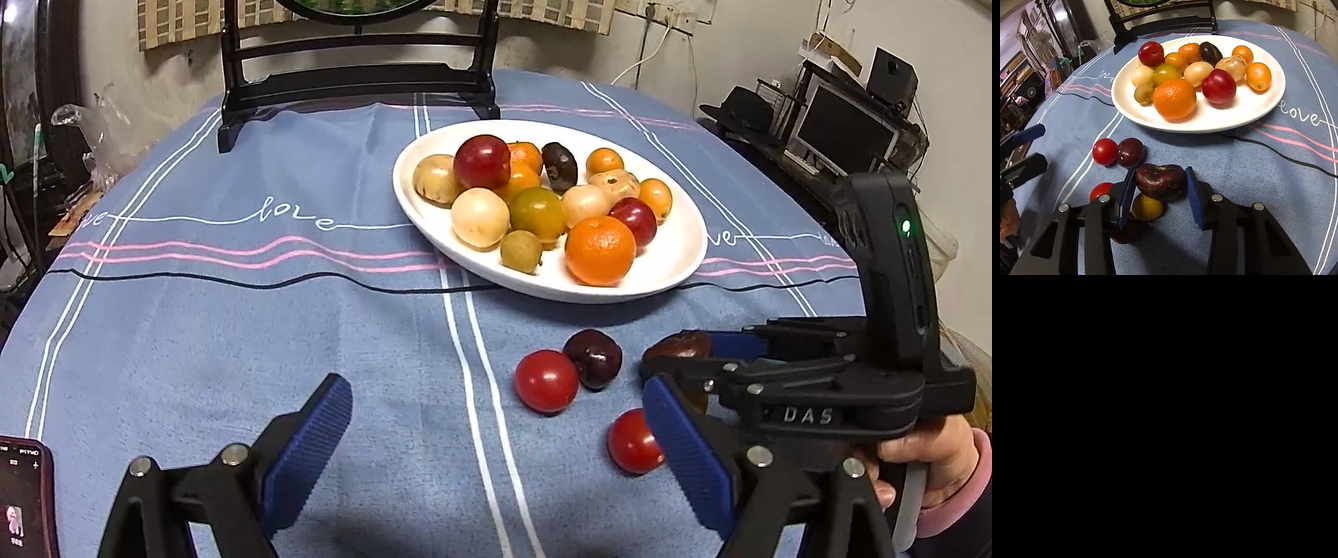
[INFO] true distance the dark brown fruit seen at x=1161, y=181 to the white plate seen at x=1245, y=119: 8.2 centimetres
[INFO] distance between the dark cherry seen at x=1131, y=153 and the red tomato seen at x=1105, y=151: 3.2 centimetres
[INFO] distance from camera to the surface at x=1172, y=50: 25.6 centimetres
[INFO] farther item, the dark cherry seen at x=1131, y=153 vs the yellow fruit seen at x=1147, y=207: the dark cherry
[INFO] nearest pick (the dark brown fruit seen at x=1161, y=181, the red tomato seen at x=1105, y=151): the dark brown fruit
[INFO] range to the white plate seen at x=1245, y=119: 10.6 centimetres
